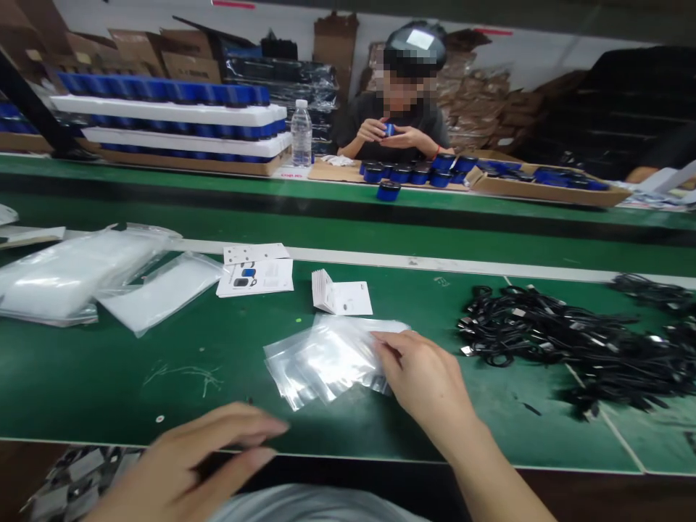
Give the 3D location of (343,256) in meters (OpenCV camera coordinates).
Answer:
(-0.009, -0.010, 0.411)

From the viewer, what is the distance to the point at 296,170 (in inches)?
29.80

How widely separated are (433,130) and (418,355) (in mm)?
1037

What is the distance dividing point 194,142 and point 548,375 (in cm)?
97.5

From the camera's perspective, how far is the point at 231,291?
1.044ft

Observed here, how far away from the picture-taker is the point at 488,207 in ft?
2.312

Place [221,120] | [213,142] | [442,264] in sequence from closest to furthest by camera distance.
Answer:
[442,264]
[221,120]
[213,142]

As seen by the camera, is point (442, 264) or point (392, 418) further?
point (442, 264)

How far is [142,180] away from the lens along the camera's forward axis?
639 millimetres

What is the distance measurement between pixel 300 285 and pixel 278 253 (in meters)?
0.090

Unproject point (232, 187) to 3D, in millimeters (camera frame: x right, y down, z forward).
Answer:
(-364, -305, 688)

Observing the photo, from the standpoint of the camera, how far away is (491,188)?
2.374ft

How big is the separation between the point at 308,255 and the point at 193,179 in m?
0.577

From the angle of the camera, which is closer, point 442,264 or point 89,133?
point 442,264

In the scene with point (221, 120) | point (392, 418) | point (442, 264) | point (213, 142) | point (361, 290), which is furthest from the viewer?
point (213, 142)

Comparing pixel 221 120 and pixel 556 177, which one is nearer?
pixel 221 120

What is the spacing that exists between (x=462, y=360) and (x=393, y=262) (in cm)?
21.2

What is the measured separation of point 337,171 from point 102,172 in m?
0.705

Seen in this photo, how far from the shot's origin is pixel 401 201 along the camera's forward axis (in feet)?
2.192

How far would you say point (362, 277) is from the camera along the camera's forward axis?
1.249 ft

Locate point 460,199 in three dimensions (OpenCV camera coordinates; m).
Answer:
(0.344, -0.251, 0.724)

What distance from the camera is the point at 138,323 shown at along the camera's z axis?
0.852 feet

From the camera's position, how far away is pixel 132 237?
32.0cm
